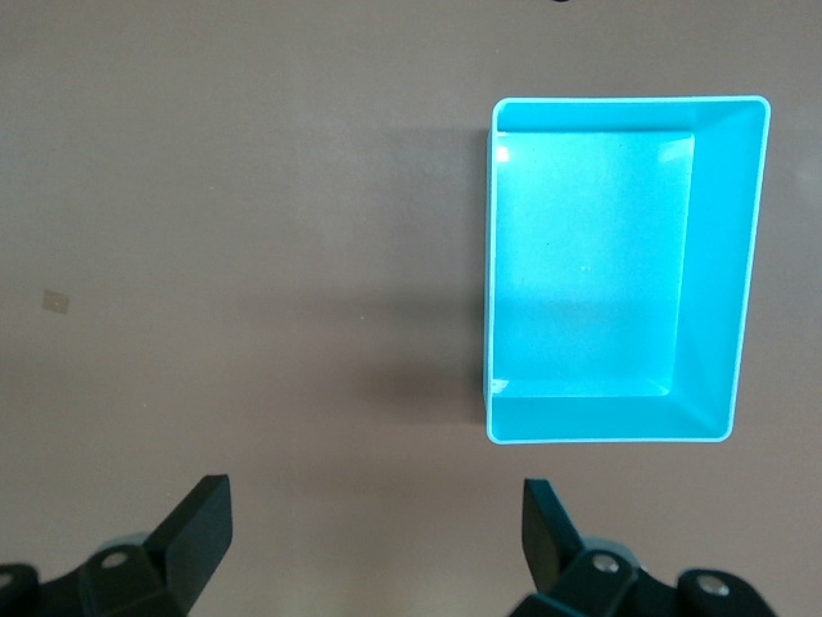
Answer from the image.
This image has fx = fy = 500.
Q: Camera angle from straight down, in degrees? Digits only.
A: 10
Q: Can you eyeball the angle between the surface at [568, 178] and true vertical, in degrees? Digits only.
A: 89
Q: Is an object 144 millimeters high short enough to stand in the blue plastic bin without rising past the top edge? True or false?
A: False
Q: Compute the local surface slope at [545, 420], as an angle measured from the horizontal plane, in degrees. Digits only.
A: 88
